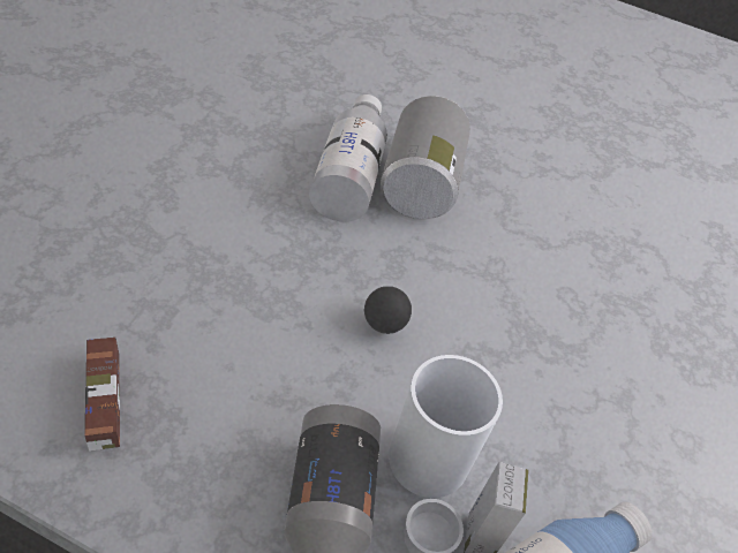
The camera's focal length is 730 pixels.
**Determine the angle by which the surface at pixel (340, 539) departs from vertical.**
52°

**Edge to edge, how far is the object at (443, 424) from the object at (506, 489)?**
18 millimeters

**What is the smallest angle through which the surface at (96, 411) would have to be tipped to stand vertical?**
90°

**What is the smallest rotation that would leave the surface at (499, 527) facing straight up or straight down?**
90°

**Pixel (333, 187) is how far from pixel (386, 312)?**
143 millimeters

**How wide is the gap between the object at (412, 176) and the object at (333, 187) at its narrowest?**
5 millimeters

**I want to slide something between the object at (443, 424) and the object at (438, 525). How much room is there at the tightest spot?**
9 millimeters

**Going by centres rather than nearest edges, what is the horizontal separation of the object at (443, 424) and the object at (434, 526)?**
59 millimeters

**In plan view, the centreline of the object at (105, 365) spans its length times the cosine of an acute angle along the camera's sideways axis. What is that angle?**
77°

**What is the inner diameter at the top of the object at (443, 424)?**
56 millimeters

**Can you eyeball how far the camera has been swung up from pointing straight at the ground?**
42°

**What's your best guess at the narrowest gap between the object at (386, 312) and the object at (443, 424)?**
77 millimeters

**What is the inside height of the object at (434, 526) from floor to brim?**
14 millimeters

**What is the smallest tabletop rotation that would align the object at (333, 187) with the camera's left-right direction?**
80°

